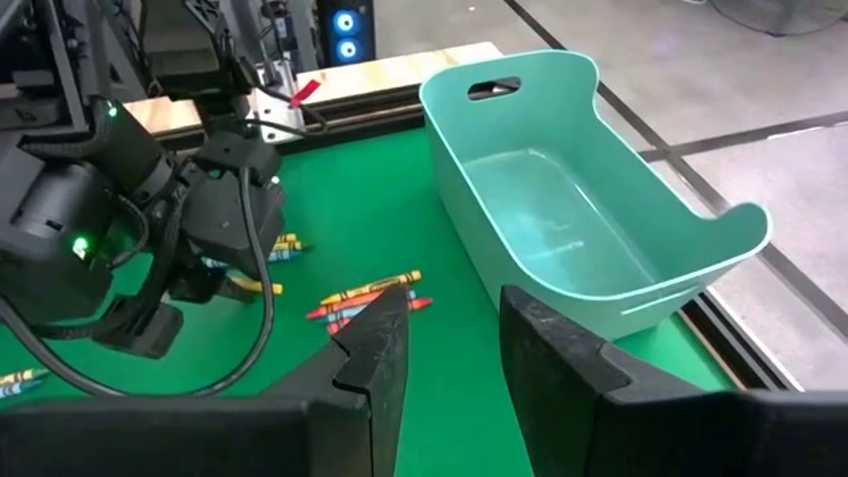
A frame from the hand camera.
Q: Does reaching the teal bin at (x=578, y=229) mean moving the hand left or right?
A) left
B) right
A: B
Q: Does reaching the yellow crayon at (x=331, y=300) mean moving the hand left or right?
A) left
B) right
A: A
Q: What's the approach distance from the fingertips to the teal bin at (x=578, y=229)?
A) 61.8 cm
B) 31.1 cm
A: B
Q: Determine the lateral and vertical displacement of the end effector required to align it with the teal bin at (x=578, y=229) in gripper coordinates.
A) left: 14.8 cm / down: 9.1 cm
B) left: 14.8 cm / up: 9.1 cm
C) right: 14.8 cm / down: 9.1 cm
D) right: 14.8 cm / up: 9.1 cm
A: C
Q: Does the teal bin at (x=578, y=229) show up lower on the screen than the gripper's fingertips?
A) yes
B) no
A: B
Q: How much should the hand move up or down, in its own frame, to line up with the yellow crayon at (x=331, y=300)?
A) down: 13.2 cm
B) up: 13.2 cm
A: A
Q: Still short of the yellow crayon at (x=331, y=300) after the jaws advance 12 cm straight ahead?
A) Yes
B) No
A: A
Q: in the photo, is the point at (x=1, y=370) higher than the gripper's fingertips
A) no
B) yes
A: A
